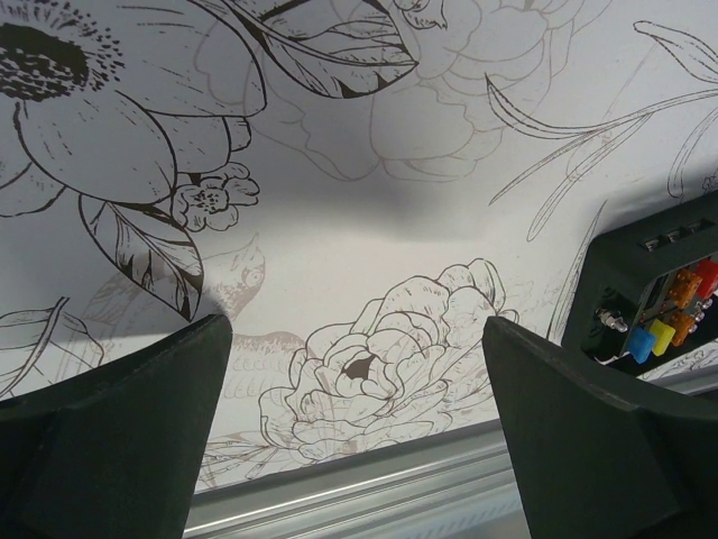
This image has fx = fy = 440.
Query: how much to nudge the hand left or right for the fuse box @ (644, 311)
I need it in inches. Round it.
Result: It's 6 in to the right.
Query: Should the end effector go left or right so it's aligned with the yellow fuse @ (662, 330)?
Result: Right, I think.
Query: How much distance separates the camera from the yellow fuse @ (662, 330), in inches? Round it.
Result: That's 9 in.
